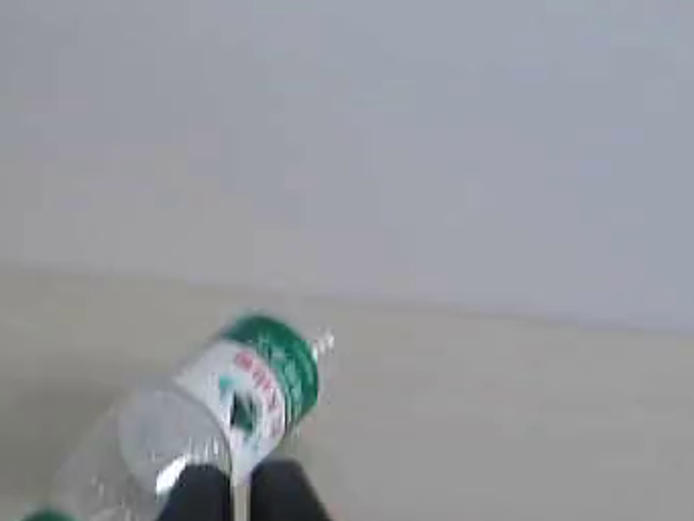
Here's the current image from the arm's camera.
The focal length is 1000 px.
What's the z-distance of the point at (110, 45) from the camera? A rough figure will do. Answer in a sentence.
It's roughly 62 cm from the lens.

What's the z-distance of the point at (391, 163) from the camera? A rough figure will do. Answer in a sentence.
It's roughly 66 cm from the lens.

What's the z-distance of the point at (33, 373) from the camera? A rough figure will do. Answer in a sentence.
It's roughly 56 cm from the lens.

What's the z-distance of the point at (13, 68) from the camera? A rough figure will do. Answer in a sentence.
It's roughly 63 cm from the lens.

What's the z-distance of the point at (465, 403) from the camera? A rough figure will do. Answer in a sentence.
It's roughly 60 cm from the lens.

What's the z-distance of the point at (149, 241) from the camera? A rough figure will do. Answer in a sentence.
It's roughly 68 cm from the lens.

Could you tell me how far apart the point at (149, 241) and the point at (13, 68) really are? A rough figure will do. Tell me briefly.
Approximately 15 cm.

